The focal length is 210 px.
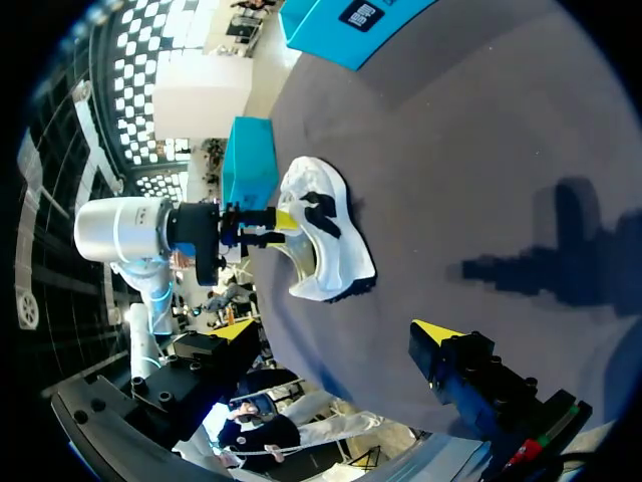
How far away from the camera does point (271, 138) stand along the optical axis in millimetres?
646

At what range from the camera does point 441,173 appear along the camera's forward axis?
0.212 meters

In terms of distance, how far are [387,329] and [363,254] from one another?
12.6cm

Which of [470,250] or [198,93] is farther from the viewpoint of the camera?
[198,93]

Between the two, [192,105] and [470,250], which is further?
[192,105]

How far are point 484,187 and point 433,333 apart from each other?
0.176 meters

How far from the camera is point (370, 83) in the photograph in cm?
27.1

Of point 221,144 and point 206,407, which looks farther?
point 221,144

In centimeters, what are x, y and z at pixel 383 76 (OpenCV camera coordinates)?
(7.7, -26.9, 24.8)

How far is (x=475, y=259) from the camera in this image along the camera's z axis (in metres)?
0.191

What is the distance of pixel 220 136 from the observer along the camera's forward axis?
4.831 meters

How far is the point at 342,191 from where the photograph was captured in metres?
0.343

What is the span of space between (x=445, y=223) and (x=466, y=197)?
0.132ft

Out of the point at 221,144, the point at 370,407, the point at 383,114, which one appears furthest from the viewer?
the point at 221,144

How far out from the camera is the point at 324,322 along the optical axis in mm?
469

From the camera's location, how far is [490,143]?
15.6 centimetres

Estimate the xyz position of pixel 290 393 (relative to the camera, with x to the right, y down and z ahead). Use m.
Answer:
(-0.820, 2.680, 3.137)

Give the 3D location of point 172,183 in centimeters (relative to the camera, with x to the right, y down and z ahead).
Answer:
(-566.8, -221.0, 547.4)

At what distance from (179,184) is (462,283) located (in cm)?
814.1

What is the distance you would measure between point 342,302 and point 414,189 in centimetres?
25.3

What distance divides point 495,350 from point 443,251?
13.8 cm

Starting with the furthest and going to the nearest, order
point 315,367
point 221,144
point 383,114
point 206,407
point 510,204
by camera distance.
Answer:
point 221,144
point 315,367
point 383,114
point 510,204
point 206,407

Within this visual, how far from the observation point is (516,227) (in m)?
0.149
